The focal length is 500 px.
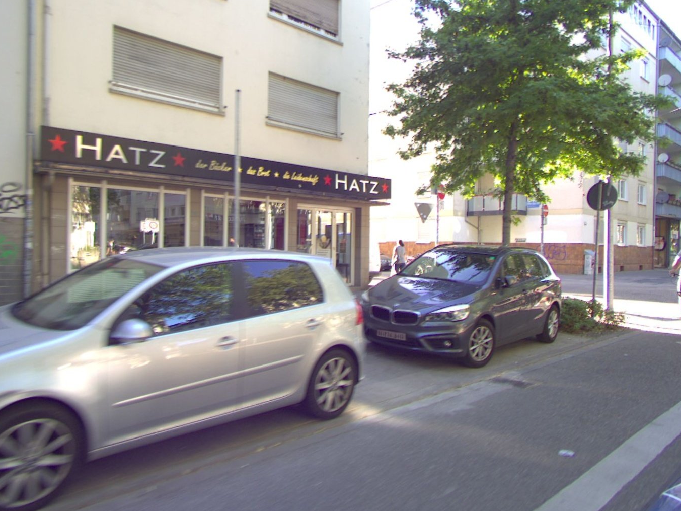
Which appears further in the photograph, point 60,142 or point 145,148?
point 145,148

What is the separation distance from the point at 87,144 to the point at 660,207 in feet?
132

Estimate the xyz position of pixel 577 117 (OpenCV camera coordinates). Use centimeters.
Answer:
(517, -295, 1176)

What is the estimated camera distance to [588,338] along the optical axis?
9.26m

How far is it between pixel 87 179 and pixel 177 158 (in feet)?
6.21

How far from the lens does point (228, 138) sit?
11.9 meters

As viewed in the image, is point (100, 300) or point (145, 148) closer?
point (100, 300)

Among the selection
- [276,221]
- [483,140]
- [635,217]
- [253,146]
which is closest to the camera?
[483,140]

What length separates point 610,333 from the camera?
9937mm

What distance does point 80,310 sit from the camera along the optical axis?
3210 millimetres

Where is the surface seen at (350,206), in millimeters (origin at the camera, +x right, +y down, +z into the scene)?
(277, -1460, 15504)

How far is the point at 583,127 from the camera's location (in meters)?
12.1

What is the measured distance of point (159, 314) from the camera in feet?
15.4

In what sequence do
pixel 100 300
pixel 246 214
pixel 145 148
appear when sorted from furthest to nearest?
pixel 246 214
pixel 145 148
pixel 100 300

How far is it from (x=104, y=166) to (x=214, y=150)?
263 centimetres

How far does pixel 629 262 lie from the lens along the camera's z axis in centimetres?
3414

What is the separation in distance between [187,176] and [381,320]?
20.8 ft

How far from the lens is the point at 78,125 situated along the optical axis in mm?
9334

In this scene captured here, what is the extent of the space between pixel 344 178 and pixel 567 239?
19.7m

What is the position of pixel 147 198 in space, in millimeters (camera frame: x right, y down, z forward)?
(-5438, -1551, 13477)

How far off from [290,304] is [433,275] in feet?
12.3

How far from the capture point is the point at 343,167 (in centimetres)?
1490
